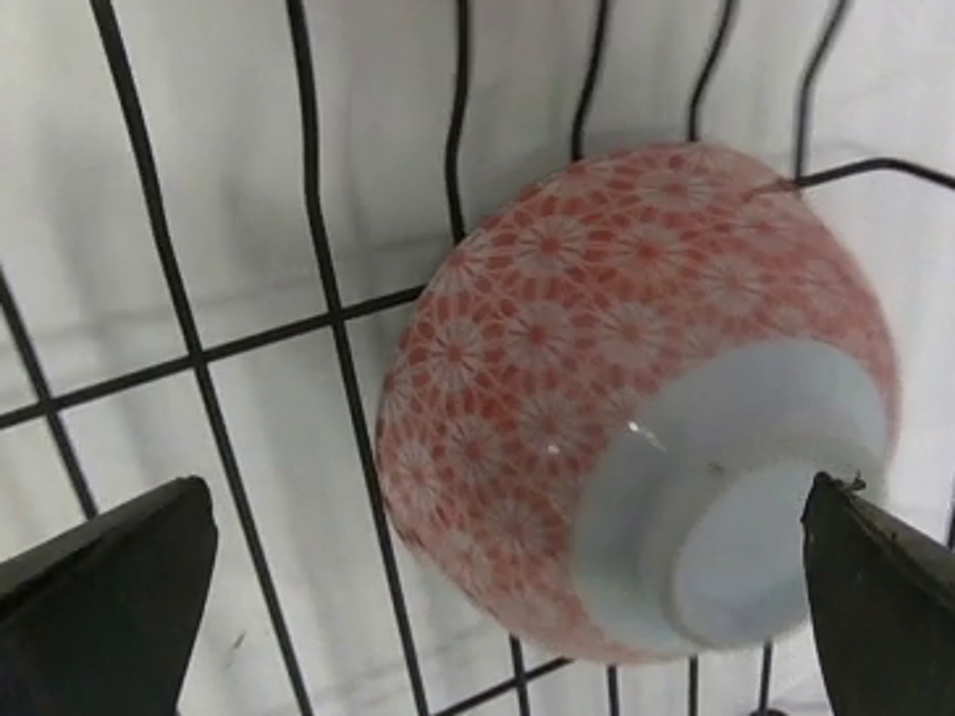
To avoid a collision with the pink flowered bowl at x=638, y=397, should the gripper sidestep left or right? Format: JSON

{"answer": "left"}

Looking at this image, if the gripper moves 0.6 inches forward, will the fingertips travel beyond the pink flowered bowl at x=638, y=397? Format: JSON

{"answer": false}

